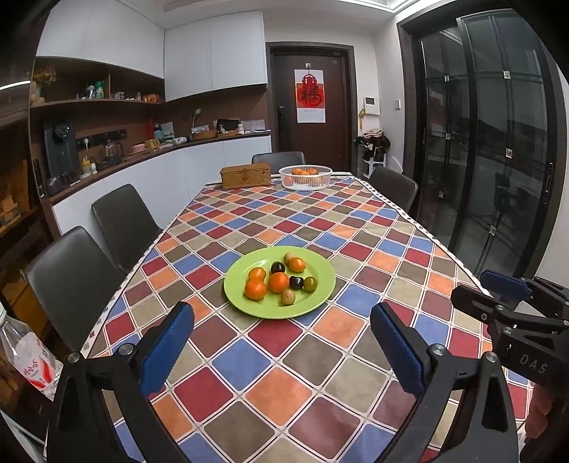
[request] Give me the depth of the white basket located at (305, 177). Round it.
[reply] 93 cm
[request] Give me the depth of the woven box located at (245, 175). Round it.
[reply] 105 cm
[request] Give me the depth of the green fruit located at (310, 283). Round it.
[reply] 40 cm
[request] Give me the depth of the surface at (184, 327). Round it.
[reply] 10 cm
[request] Give me the depth of the surface at (198, 387). Round it.
[reply] 24 cm
[request] Give me the depth of the surface at (154, 75). Round it.
[reply] 130 cm
